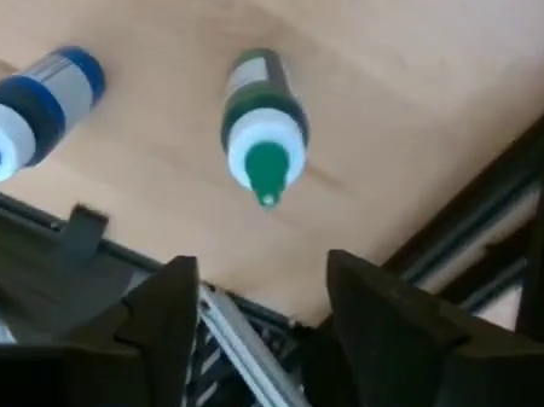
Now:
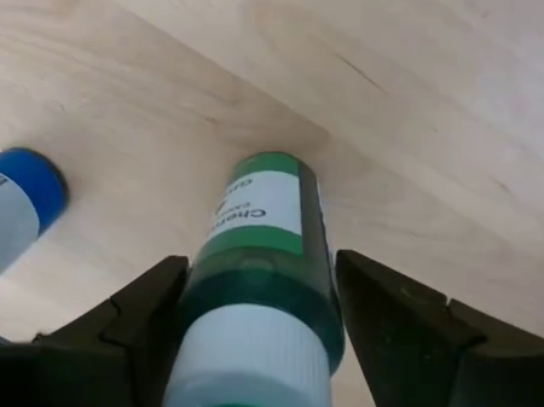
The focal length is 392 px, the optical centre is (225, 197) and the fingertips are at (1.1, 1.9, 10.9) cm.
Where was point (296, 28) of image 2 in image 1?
out of view
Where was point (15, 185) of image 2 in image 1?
[76, 67]
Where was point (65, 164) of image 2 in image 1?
[104, 58]
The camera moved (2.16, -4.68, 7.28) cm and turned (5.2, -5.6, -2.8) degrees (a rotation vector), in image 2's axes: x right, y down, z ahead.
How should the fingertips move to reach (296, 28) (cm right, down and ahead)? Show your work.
Match in image 1: out of view, so can't triangulate
Depth by eye ≈ 12.2 cm
Right of the camera = (x - centre x) × depth / focal length = (296 - 225) × 12.2 / 392 = 2.2 cm
Down from the camera = (y - centre y) × depth / focal length = (28 - 197) × 12.2 / 392 = -5.3 cm
From the fingertips = (right, down, depth) - fingertips = (2.2, -5.3, 12.2) - (1.1, 1.9, 10.9) = (1.1, -7.2, 1.3) cm
If I closed now, would that point be between the fingertips? no
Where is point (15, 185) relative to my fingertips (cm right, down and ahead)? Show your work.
Match in image 1: (76, 67)
Lens distortion: small
With the camera's turn undone = (76, 67) rotated by (-5.2, 5.6, 2.8) degrees = (127, 103)
Shift in x = 127 - 15 = 112 px
Pixels from centre = 127 - 225 = -98 px
Depth = (focal length × move right - pixels from centre × move ahead) / shift = (392 × 2.16 - (-98) × 7.28) / 112 = (846.72 - (-713.44)) / 112 = 1560.16 / 112 = 13.9 cm
Right of the camera = (x - centre x) × depth / focal length = (15 - 225) × 13.9 / 392 = -7.4 cm
Down from the camera = (y - centre y) × depth / focal length = (185 - 197) × 13.9 / 392 = -0.4 cm
From the fingertips = (right, down, depth) - fingertips = (-7.4, -0.4, 13.9) - (1.1, 1.9, 10.9) = (-8.5, -2.3, 3.0) cm
If I closed now, would that point be between the fingertips? no
